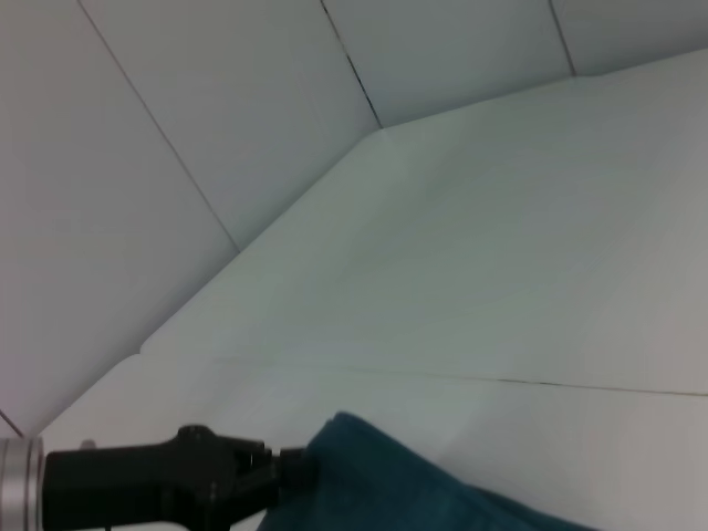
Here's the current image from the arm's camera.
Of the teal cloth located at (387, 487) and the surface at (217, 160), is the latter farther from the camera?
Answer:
Yes.
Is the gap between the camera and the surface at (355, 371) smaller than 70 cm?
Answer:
Yes.
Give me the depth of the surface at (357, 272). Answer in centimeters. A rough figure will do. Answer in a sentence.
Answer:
The range from the camera to the surface at (357, 272) is 74 cm.
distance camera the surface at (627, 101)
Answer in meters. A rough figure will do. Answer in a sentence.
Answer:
The range from the camera to the surface at (627, 101) is 0.78 m.
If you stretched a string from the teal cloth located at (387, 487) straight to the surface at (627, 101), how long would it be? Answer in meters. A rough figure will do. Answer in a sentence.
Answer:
Between the teal cloth located at (387, 487) and the surface at (627, 101), the distance is 0.58 m.
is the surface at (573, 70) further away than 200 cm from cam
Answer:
No.
